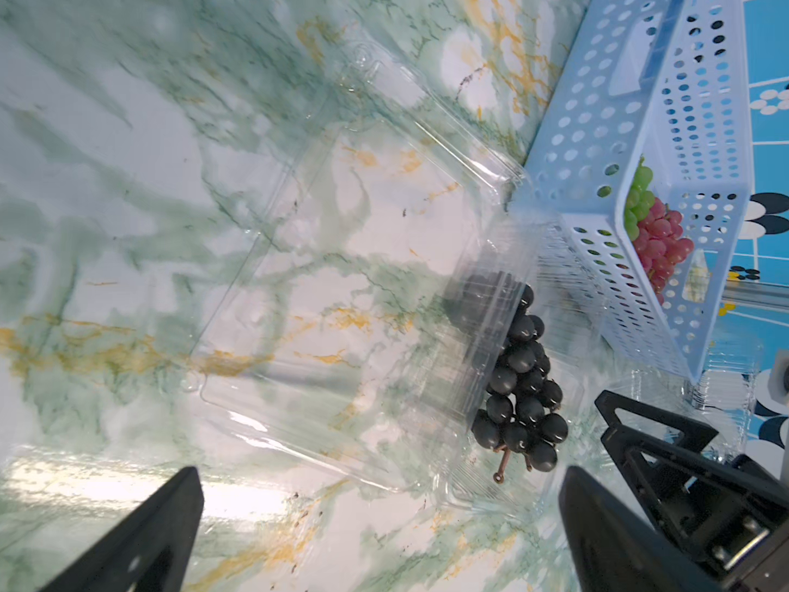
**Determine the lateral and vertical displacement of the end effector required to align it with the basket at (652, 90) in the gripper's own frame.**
Right 17.1 centimetres, then up 8.3 centimetres.

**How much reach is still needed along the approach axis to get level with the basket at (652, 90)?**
18.7 centimetres.

